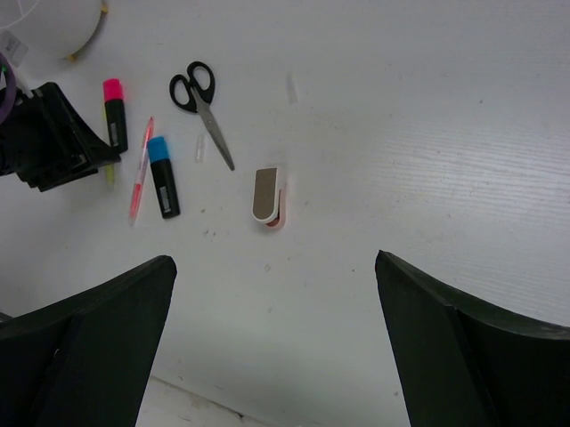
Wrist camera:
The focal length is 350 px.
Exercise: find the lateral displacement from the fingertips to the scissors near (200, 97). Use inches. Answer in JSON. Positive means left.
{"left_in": 4.0}

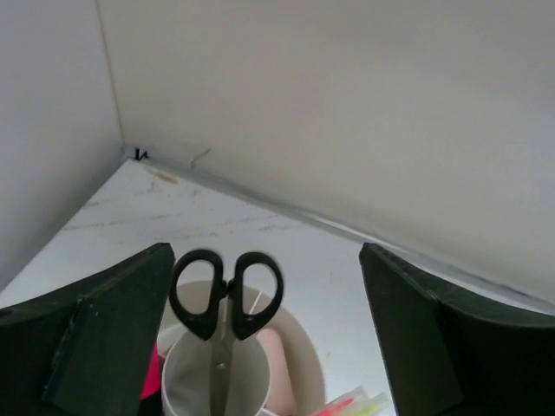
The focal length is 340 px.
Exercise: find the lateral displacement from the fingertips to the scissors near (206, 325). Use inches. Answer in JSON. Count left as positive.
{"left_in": 1.3}

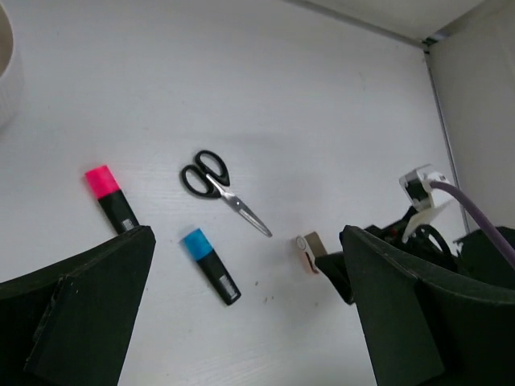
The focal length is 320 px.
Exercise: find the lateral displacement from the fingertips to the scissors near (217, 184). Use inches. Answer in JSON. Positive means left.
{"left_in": 2.0}

